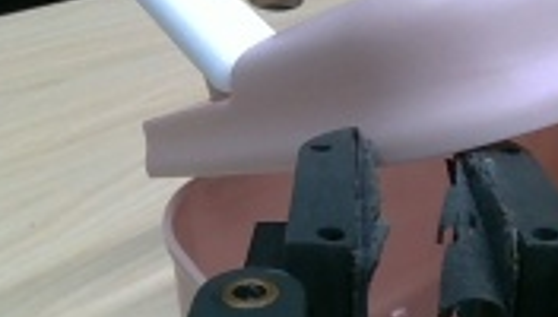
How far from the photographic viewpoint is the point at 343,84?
11.1 centimetres

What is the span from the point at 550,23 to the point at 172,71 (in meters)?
0.447

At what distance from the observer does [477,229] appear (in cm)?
8.8

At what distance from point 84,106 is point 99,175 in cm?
7.7

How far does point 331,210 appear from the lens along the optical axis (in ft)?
0.271

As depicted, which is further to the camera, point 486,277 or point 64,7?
point 64,7

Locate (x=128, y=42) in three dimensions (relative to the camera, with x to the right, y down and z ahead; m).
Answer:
(-0.115, -0.090, 0.551)

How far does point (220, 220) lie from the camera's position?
24.2cm

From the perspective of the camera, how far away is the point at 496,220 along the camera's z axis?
0.269 ft

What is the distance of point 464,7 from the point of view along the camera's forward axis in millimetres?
93

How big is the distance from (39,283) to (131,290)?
0.150ft

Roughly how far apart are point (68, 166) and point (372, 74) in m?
0.360

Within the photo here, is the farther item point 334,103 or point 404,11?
point 334,103

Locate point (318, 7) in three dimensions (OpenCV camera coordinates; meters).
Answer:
(0.037, -0.134, 0.612)

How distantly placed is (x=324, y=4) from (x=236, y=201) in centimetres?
40.4

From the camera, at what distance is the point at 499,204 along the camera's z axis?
80mm

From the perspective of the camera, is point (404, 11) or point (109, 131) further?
point (109, 131)

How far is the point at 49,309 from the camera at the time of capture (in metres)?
0.349

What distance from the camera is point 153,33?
56.4 centimetres

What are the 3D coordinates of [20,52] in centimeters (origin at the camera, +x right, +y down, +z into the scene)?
(-19.1, -8.0, 53.7)

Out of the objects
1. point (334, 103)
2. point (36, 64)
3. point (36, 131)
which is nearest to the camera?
point (334, 103)

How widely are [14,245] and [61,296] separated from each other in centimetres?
4.7

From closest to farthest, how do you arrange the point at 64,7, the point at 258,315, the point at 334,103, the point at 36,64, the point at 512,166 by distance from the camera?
the point at 258,315 → the point at 512,166 → the point at 334,103 → the point at 36,64 → the point at 64,7
